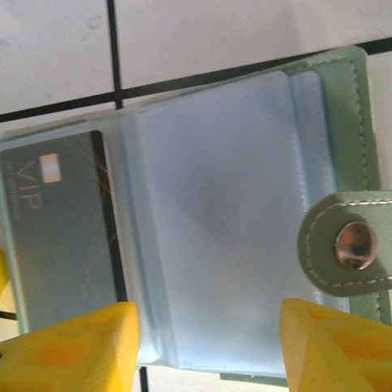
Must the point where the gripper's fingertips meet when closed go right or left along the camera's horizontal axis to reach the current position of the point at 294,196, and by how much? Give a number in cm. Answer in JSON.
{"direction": "right", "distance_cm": 2.6}

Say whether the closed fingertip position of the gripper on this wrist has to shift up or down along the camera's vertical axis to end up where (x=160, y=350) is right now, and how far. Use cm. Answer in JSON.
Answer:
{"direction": "down", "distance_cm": 2.2}

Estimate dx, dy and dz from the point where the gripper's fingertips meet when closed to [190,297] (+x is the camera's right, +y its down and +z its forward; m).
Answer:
(-0.005, 0.000, 0.020)

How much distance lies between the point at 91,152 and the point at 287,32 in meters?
0.079

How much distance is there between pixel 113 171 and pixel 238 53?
6.0cm

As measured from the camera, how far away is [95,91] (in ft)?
0.433

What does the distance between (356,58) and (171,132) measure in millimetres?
60

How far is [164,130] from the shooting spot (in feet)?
0.362

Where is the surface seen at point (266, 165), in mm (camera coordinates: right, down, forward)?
(21, -9, 97)

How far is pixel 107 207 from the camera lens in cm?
12.1

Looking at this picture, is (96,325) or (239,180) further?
(239,180)

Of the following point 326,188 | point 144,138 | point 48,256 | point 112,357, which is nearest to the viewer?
point 112,357

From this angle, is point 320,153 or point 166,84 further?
point 166,84

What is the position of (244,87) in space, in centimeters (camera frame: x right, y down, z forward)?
(1.5, -3.3, 9.9)

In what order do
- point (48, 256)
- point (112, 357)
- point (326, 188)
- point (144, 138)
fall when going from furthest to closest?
point (48, 256) → point (144, 138) → point (326, 188) → point (112, 357)

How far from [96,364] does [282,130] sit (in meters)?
0.076

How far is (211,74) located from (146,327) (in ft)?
0.311

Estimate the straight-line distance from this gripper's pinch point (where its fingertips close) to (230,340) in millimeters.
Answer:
23

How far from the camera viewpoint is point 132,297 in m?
0.122

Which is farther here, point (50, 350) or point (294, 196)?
point (294, 196)

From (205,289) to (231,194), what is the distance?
0.034m

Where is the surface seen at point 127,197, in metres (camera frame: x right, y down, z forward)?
(-0.025, 0.000, 0.118)

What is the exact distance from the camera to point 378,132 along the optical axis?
9.3 centimetres

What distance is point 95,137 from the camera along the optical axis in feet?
0.393

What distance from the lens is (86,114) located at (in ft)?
0.442

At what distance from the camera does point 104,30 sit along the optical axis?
127mm

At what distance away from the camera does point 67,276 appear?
0.131m
